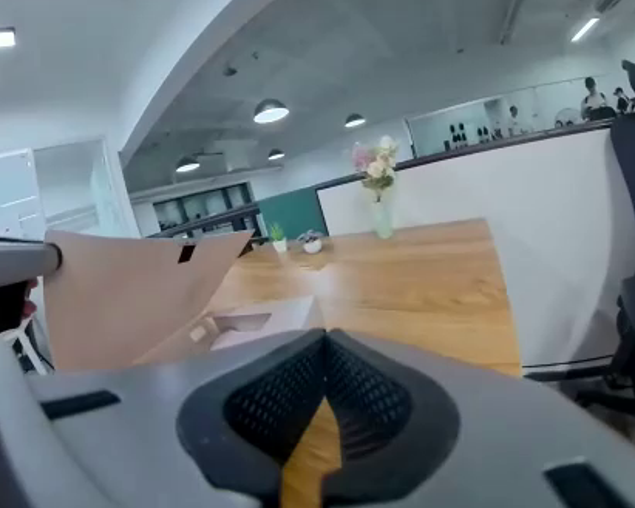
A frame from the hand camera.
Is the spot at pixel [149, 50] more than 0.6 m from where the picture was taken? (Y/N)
Y
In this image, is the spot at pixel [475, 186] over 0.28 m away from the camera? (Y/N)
Y
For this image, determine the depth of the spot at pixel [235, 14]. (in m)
~0.90 m
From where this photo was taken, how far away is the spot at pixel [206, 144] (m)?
~5.12 m
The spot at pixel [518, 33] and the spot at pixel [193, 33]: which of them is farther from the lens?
the spot at pixel [518, 33]
